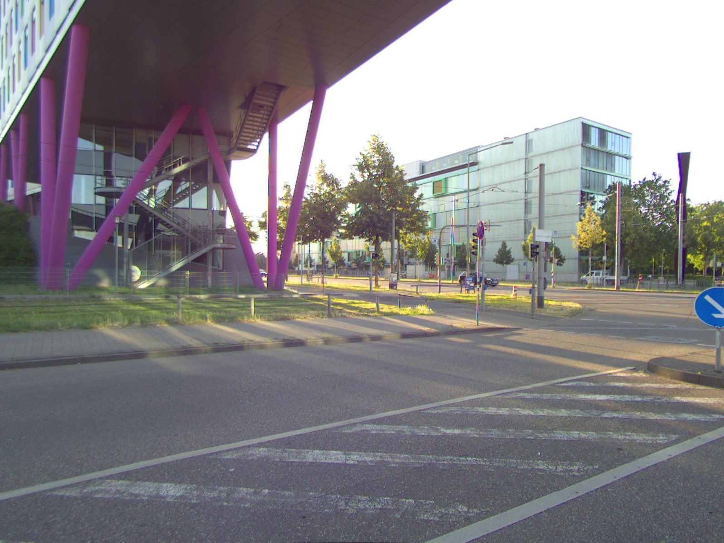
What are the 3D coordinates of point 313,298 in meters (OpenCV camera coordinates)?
(-2.45, 1.31, 22.50)

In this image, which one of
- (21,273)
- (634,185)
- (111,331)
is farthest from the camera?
(634,185)

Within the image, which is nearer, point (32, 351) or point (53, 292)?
point (32, 351)

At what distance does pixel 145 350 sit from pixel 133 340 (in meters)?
0.98

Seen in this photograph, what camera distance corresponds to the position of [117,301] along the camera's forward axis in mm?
19193

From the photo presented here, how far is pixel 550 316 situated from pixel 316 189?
36.5 metres

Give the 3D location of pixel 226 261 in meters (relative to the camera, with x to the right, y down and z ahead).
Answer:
(-11.26, -0.78, 36.69)

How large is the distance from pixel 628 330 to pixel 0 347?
15163 mm

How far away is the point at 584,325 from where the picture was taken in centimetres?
1431

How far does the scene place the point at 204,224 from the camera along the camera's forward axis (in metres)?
30.8

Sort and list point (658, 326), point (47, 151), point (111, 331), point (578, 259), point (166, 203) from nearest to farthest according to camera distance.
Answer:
point (111, 331)
point (658, 326)
point (47, 151)
point (166, 203)
point (578, 259)

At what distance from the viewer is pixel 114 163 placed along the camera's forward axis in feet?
108

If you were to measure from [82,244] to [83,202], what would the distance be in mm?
3068

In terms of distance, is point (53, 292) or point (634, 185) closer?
point (53, 292)

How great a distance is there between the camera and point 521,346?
986 centimetres

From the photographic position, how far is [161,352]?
337 inches

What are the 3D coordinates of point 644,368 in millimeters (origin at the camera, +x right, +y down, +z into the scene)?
(4644, 1534, 7435)

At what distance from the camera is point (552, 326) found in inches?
560

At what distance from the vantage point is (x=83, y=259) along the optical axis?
26.3 m

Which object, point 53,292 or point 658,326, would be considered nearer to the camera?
point 658,326

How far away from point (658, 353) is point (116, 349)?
32.4ft

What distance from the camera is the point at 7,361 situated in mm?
7187

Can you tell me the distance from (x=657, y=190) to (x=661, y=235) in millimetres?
7318
